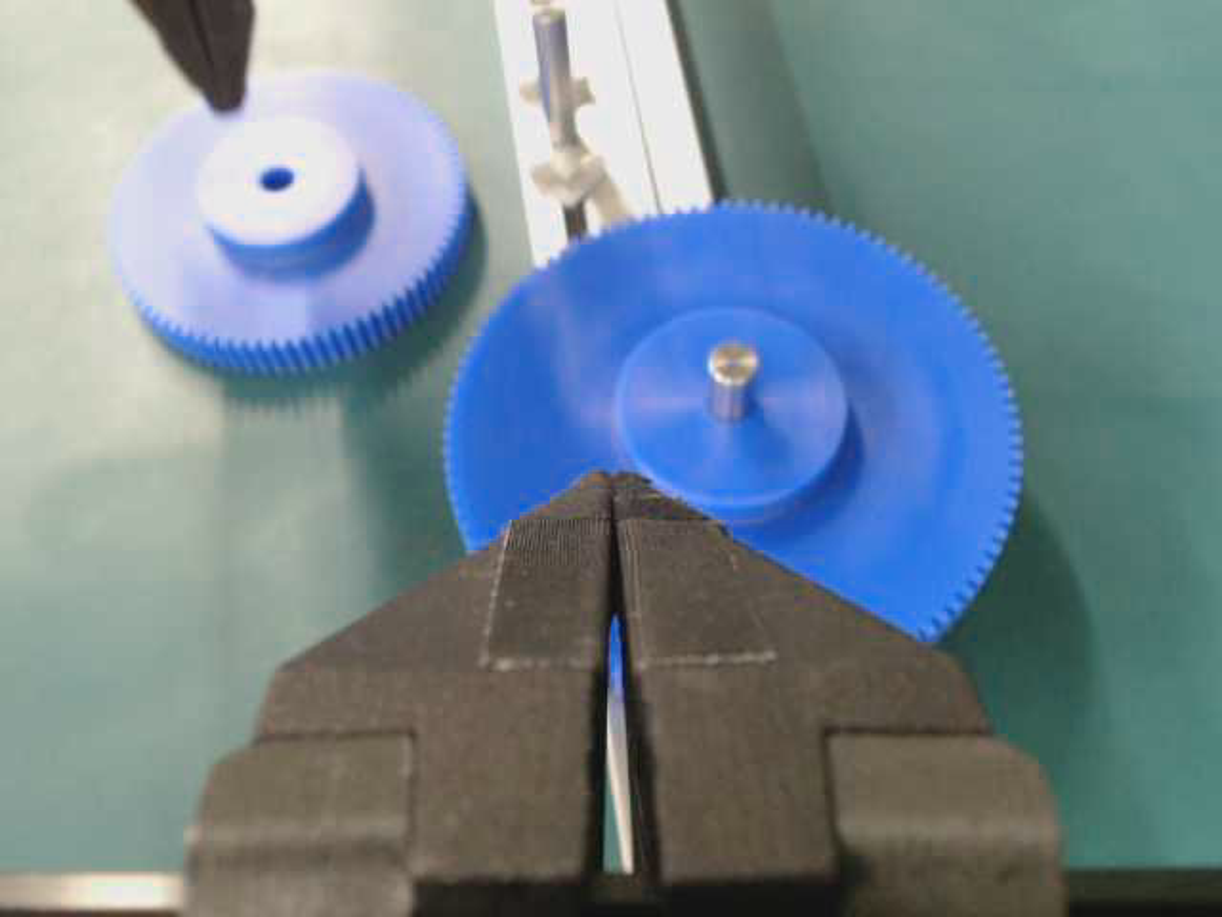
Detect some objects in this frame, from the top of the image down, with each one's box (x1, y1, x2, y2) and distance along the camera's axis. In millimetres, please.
- small blue gear: [109, 73, 472, 374], 384 mm
- large blue gear: [445, 204, 1022, 640], 310 mm

